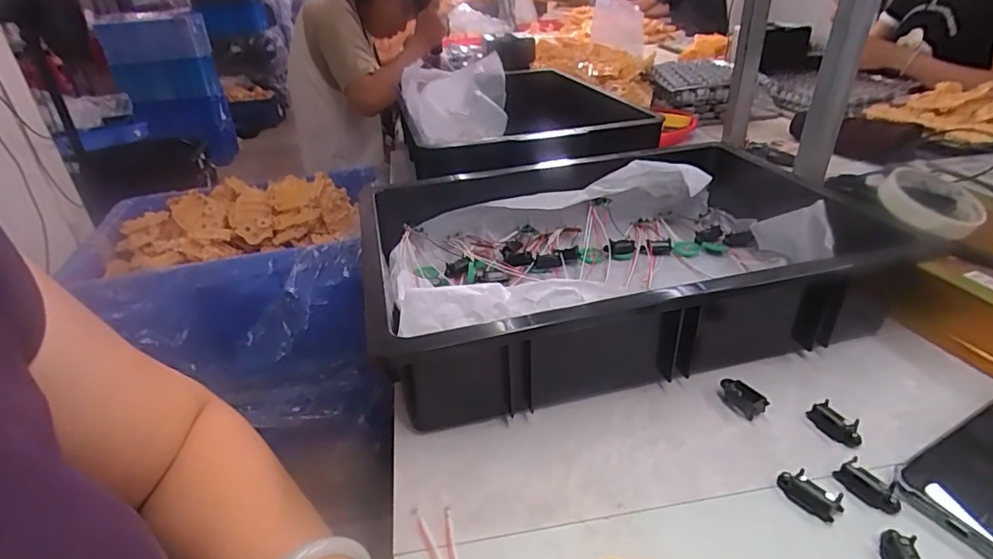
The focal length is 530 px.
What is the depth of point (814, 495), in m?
0.320
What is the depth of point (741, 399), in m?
0.394
